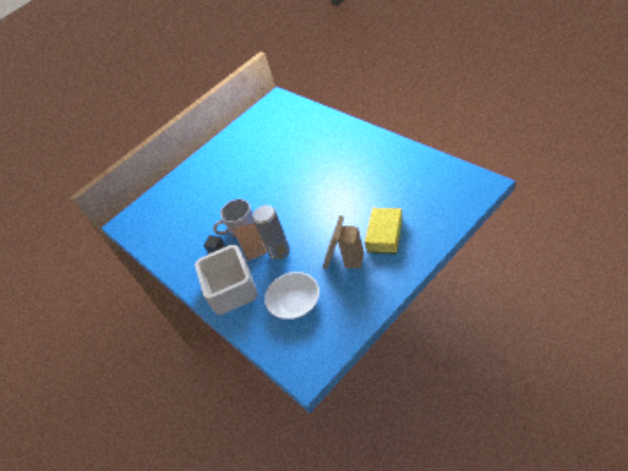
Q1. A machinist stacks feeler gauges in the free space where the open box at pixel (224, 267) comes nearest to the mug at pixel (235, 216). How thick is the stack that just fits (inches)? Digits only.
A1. 3

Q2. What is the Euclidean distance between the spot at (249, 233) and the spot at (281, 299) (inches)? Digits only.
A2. 7

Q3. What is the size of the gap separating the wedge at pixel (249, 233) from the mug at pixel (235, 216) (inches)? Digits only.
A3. 2

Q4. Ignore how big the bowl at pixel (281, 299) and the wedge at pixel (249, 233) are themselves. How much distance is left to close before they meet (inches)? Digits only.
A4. 4

